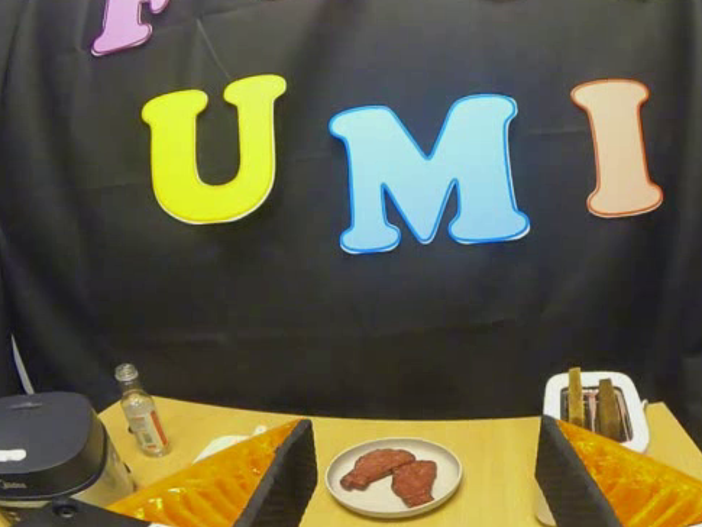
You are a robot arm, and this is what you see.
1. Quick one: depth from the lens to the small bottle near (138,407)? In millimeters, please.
approx. 702 millimeters
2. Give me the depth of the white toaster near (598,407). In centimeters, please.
approx. 46.9 centimeters
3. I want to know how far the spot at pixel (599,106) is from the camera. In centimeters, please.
approx. 75.0 centimeters
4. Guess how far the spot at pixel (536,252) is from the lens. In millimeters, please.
approx. 803 millimeters
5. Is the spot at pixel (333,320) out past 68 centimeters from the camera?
yep
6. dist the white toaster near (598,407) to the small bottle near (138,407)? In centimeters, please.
approx. 69.8 centimeters
